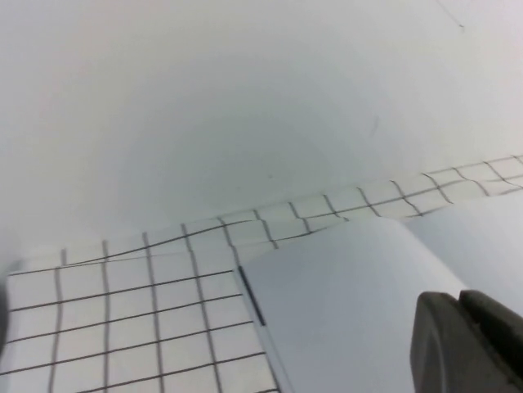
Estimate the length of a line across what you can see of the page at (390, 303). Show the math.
True span ≈ 21.5 cm
Edges: (262, 337), (463, 285)
Apparent span = sqrt((463 - 262)^2 + (337 - 285)^2) = 208 px
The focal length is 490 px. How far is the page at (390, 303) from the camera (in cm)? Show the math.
Distance = focal length * true span / apparent span = 490 * 21.5 / 208 = 50.6 cm
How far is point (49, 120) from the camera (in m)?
0.488
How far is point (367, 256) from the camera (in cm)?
54.3
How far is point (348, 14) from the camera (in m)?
0.530
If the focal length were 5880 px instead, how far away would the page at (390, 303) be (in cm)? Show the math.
Distance = focal length * true span / apparent span = 5880 * 21.5 / 208 = 607.8 cm
